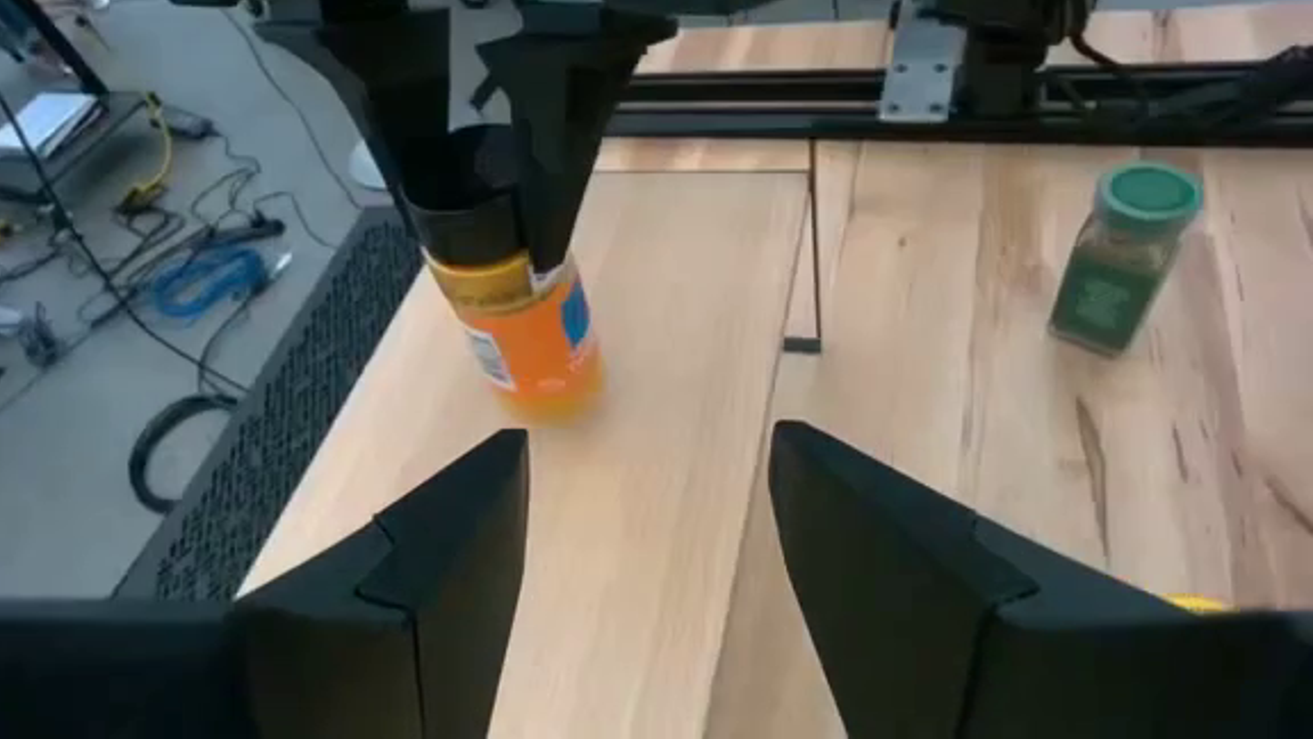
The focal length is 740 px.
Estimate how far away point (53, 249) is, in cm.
228.2
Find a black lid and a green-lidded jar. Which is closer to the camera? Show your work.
Black lid: at (463, 215), depth ≈ 21.5 cm
Green-lidded jar: at (1147, 192), depth ≈ 37.1 cm
Compare the depths: 21.5 < 37.1
Closer: black lid
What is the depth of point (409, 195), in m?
0.23
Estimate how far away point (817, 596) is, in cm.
8.9
